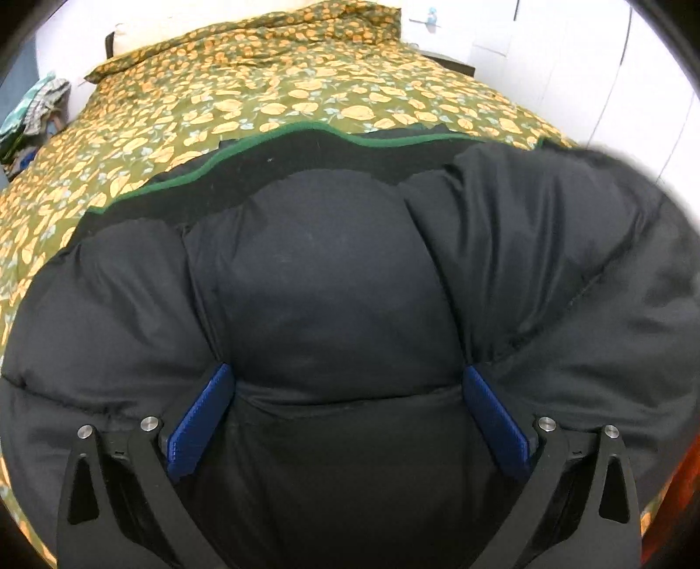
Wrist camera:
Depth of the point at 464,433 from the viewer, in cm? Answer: 8.9 cm.
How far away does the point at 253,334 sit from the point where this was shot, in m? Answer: 0.101 m.
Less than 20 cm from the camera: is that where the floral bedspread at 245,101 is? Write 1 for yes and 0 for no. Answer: 0
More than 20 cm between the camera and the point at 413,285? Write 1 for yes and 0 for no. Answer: 0
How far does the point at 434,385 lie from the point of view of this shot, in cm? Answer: I'd estimate 10.6 cm.
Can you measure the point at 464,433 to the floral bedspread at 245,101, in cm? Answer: 50.4 cm
